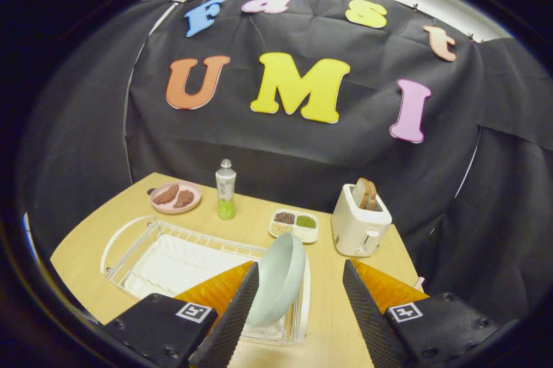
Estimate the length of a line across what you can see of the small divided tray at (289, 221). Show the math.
Physical size ≈ 16.3 cm
Edges: (270, 220), (318, 230)
Size in the image = √((318 − 270)² + (230 − 220)²) = 49 px
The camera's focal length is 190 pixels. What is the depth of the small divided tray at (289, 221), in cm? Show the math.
Depth = focal length × physical size / size in the image = 190 × 16.3 / 49 = 63.2 cm
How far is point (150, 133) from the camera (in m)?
0.666
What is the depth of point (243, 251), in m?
0.473
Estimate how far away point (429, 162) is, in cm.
73.3
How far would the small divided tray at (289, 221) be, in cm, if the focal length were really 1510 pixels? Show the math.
Depth = focal length × physical size / size in the image = 1510 × 16.3 / 49 = 502.3 cm
